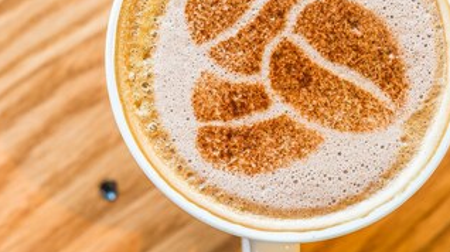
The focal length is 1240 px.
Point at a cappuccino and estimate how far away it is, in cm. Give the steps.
Location: (279, 58)
Edge pixels: (123, 4), (437, 112)
Span in pixels = sqrt((437 - 123)^2 + (112 - 4)^2) = 332 px
True span: about 8.8 cm
Depth = focal length * true span / span in pixels = 1240 * 8.8 / 332 = 32.9 cm
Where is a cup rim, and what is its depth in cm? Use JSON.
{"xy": [396, 196], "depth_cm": 32.7}
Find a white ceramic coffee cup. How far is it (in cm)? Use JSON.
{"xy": [285, 244], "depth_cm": 32.7}
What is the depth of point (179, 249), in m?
0.37
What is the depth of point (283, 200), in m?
0.33
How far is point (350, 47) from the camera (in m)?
0.33
